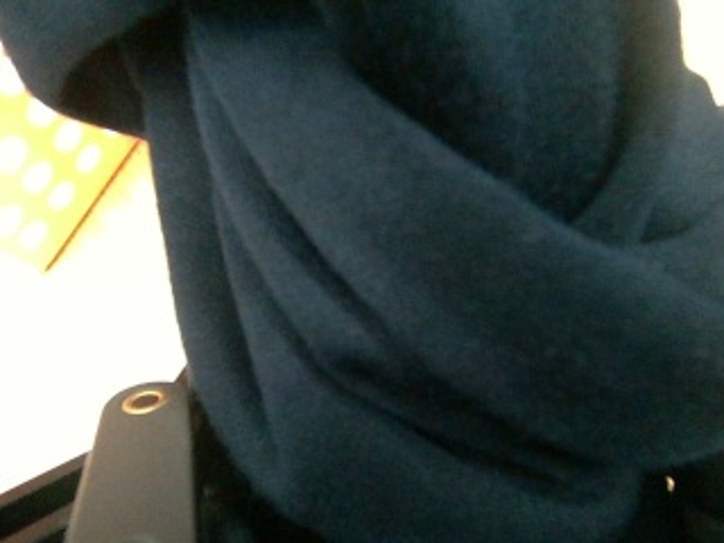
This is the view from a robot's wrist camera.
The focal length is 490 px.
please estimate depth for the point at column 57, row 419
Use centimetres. Approximately 16.7 centimetres
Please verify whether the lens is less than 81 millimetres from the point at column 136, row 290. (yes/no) No
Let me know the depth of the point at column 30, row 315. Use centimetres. Approximately 17.3 centimetres
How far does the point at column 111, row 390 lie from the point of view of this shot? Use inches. Approximately 6.7 inches
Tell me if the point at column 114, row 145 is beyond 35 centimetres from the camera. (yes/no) No
